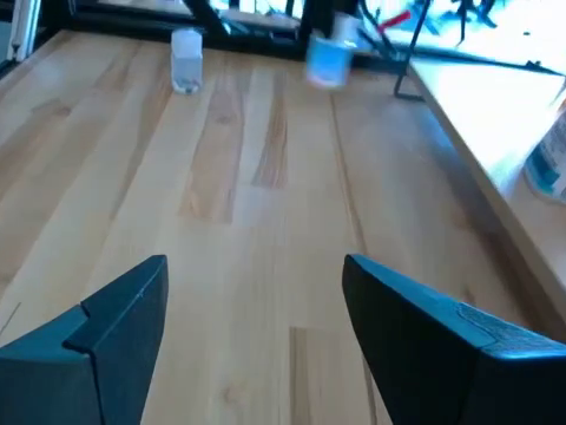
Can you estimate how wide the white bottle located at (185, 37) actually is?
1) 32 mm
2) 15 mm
1)
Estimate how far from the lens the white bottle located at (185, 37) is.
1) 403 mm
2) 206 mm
1)
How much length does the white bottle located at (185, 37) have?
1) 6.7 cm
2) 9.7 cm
1)
